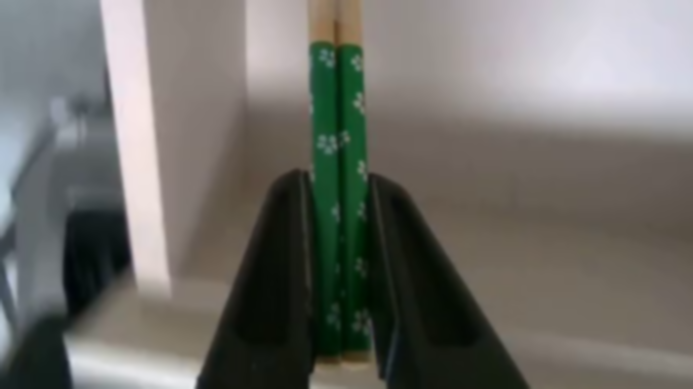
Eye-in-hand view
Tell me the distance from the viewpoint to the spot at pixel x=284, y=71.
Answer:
33.3 centimetres
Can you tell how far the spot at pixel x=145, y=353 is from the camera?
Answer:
23.0 centimetres
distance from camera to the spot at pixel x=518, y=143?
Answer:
33.1 centimetres
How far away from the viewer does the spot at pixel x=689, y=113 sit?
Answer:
31.2 centimetres
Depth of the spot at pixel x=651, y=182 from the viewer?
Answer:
33.2 centimetres
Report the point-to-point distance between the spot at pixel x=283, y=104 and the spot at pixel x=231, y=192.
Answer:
6.8 centimetres
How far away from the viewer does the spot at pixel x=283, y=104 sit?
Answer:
34.0 centimetres
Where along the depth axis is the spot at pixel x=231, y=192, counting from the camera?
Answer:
33.2 centimetres
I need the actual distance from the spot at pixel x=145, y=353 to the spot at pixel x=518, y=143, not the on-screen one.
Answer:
24.9 centimetres
